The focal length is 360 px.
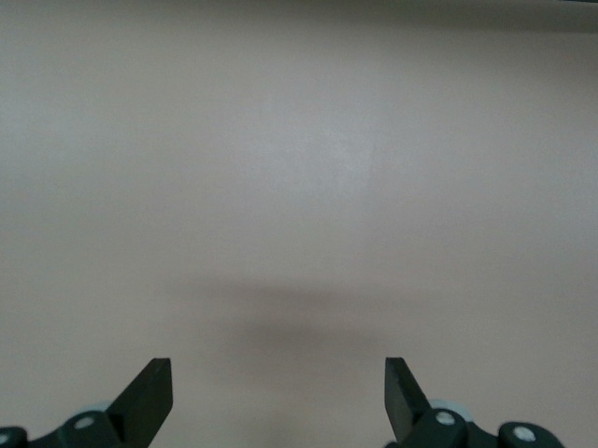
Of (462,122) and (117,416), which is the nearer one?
(117,416)

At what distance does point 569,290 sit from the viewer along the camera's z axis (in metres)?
0.590

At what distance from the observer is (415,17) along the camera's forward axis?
0.577 m

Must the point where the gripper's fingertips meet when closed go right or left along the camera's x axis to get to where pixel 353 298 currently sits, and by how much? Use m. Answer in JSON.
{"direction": "right", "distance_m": 0.098}

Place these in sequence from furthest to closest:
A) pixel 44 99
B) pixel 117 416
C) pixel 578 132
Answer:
pixel 44 99
pixel 578 132
pixel 117 416

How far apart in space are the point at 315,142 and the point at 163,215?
0.287m

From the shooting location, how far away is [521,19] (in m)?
0.568

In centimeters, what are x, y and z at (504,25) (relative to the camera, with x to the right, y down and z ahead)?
(32.1, -32.2, 57.1)

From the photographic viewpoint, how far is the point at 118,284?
634 millimetres

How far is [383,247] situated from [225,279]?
10.77 inches

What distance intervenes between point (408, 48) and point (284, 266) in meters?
0.411

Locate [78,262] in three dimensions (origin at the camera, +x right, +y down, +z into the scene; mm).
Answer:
(-394, 61, 635)

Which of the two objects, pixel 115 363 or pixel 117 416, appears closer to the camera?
pixel 117 416

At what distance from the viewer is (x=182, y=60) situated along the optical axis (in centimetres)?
60.3

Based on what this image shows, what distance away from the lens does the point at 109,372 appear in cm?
64.4

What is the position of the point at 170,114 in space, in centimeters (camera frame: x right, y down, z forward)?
(-22.2, -19.3, 61.0)

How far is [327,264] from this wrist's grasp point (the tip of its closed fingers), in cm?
45.0

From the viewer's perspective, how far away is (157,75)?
60.7 centimetres

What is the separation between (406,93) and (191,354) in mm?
574

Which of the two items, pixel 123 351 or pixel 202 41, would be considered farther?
pixel 123 351

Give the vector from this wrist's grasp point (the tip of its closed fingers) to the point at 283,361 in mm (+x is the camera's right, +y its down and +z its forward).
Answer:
(-21, 169, 460)

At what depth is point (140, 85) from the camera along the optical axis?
60.9 centimetres

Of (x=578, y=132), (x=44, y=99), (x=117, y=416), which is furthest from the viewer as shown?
(x=44, y=99)

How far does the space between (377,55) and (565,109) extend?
314mm

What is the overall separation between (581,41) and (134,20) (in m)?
0.725

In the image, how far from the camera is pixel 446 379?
2.001 ft

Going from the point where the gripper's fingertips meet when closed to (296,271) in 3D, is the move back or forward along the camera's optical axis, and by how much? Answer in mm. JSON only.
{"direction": "forward", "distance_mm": 450}
